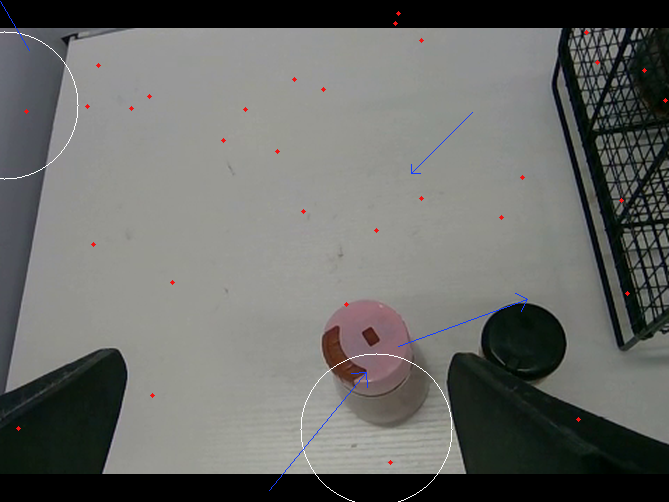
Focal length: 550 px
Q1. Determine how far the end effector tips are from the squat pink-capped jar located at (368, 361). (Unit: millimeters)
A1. approx 142 millimetres

